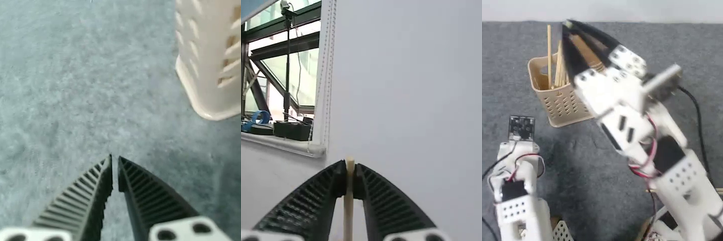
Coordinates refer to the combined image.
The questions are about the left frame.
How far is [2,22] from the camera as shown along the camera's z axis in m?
0.25

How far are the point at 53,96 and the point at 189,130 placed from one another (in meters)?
0.11

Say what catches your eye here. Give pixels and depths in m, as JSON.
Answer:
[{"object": "basket", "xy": [225, 60], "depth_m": 0.102}]

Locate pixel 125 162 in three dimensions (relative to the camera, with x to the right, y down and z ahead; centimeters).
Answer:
(0.3, 2.2, 12.1)

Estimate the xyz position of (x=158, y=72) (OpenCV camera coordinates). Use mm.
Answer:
(29, -38, 175)

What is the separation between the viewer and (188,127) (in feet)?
0.50

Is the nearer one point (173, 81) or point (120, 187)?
point (120, 187)

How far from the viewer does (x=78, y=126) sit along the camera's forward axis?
17.6 cm

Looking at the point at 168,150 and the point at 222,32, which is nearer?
the point at 222,32

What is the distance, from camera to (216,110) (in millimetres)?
144

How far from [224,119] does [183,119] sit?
0.086 ft

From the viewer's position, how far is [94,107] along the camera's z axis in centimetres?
17.8

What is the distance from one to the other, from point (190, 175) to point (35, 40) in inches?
7.44

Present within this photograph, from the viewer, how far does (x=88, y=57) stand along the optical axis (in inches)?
7.87

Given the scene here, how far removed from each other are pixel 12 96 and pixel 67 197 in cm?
14.5

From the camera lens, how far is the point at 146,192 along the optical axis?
9.6 centimetres

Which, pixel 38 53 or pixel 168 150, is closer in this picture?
pixel 168 150

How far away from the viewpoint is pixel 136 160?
0.15 meters
